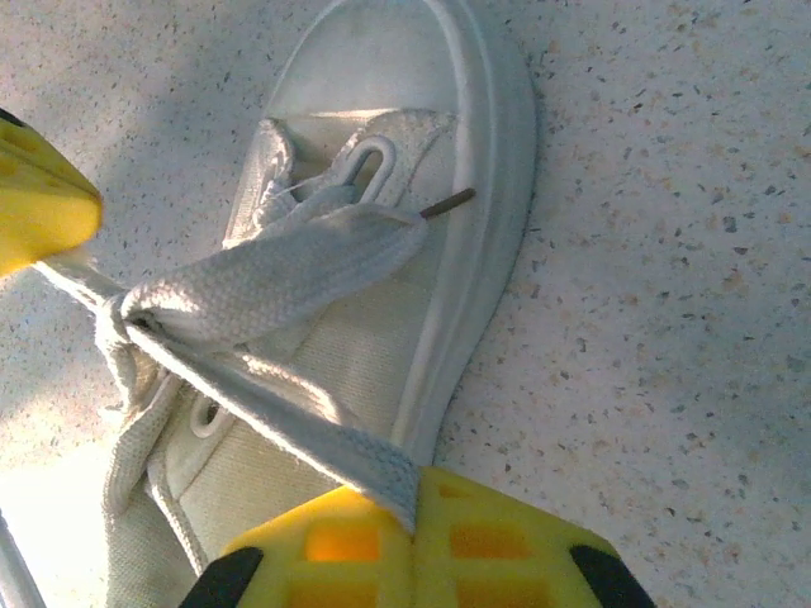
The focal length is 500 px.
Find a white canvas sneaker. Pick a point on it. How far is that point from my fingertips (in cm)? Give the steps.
Where the fingertips would meet: at (414, 493), depth ≈ 9.3 cm
White canvas sneaker: at (271, 364), depth ≈ 11.4 cm
Forward = object depth − fingertip depth = 11.4 − 9.3 = 2.1 cm
Right of the fingertips ≈ -3.3 cm
Down from the fingertips ≈ -2.2 cm
Total distance = √(forward² + right² + down²) = √(2.1² + (-3.3)² + (-2.2)²) = 4.5 cm
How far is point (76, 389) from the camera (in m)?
0.278
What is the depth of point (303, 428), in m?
0.084
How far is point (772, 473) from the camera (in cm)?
12.7
